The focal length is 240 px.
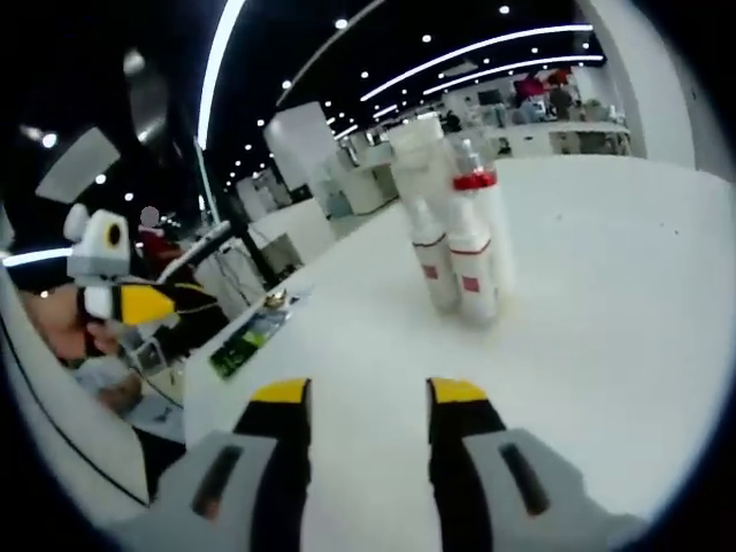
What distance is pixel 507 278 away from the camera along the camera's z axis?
0.677 ft

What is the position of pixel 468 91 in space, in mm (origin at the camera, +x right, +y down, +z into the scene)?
(2340, -4291, 4119)

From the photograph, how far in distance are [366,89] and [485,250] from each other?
6.021 meters

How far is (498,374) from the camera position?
0.158m

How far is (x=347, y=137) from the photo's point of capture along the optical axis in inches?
188.54

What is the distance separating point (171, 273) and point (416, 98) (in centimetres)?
619.6

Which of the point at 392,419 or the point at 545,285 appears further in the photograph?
the point at 545,285

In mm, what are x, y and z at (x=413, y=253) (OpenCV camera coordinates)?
(73, -33, 393)

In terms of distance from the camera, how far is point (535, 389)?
0.130m

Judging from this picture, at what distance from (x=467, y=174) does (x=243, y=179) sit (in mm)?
5434

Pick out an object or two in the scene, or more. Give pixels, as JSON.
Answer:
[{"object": "worktop", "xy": [598, 322]}]

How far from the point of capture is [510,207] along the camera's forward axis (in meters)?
0.395

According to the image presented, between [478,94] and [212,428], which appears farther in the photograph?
[478,94]

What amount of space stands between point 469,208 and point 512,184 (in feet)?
1.536

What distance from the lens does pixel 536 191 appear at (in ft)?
1.333

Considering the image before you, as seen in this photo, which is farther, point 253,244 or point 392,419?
point 253,244

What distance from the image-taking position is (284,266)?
2.190 m

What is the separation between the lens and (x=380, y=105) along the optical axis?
15.292 ft
